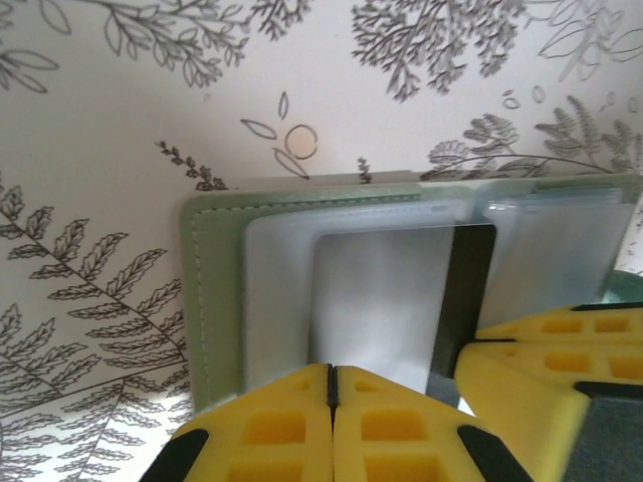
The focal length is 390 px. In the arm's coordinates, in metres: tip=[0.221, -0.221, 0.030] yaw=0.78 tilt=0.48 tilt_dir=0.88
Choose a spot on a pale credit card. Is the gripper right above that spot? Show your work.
Pale credit card: pixel (381, 302)
Going straight down, the gripper lands at: (310, 355)
Error right in the picture ≈ 0.021 m
Error up in the picture ≈ 0.011 m
Picture right, in the arm's axes = (cos(yaw), sin(yaw)) = (cos(0.78), sin(0.78)) = (0.711, 0.703)
Picture up, in the arm's axes = (-sin(yaw), cos(yaw)) = (-0.703, 0.711)
Move = error right · picture right + error up · picture up = 0.021 · (0.711, 0.703) + 0.011 · (-0.703, 0.711) = (0.007, 0.023) m
New position = tip + move = (0.221, -0.221) + (0.007, 0.023) = (0.228, -0.198) m
Length of the move = √(0.007² + 0.023²) = 0.024 m
Lined up (within 0.02 m)? 0.024 ≥ 0.02, so no
